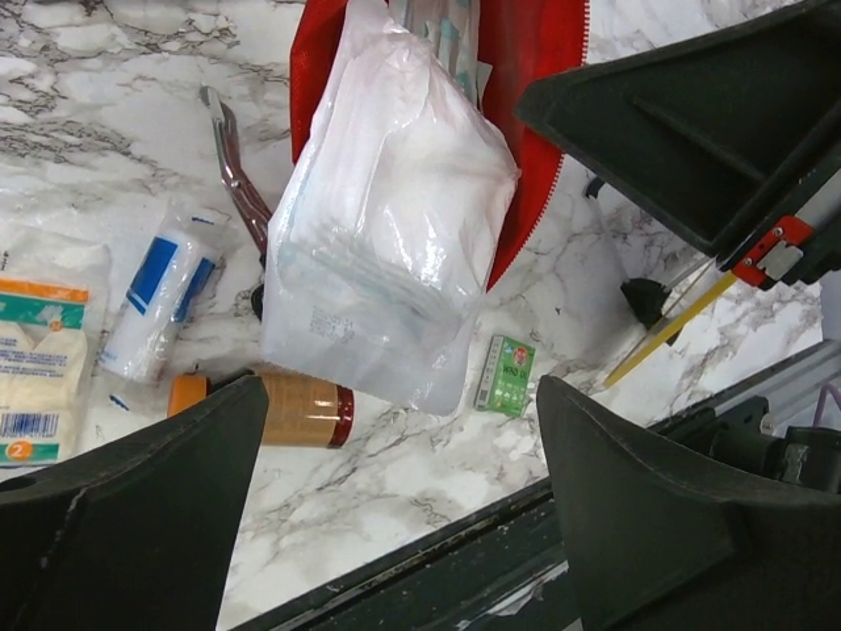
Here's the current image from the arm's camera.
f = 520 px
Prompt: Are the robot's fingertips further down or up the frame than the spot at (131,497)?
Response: up

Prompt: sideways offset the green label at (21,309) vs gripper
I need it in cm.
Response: 19.6 left

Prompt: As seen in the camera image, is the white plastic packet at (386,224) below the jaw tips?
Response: no

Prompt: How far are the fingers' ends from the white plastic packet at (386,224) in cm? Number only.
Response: 5.0

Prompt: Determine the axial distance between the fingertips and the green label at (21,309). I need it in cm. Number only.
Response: 8.8

